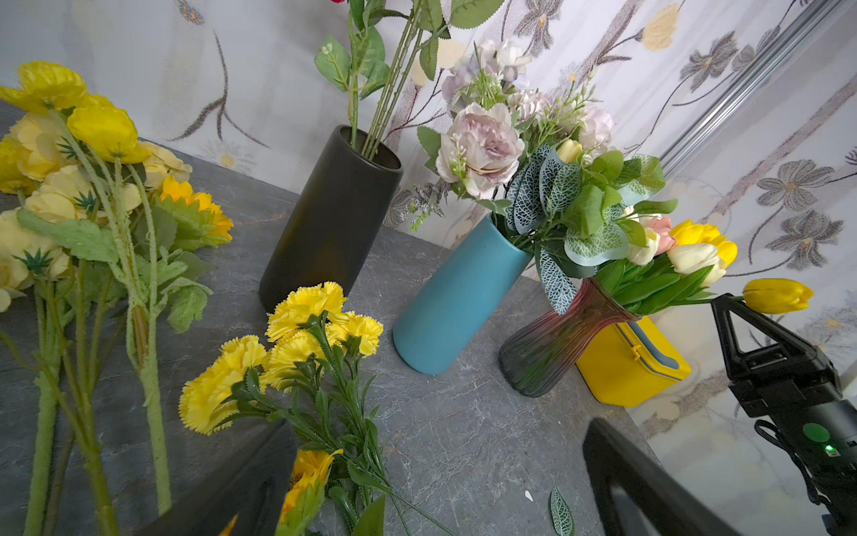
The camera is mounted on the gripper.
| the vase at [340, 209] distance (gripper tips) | 21.9 cm |
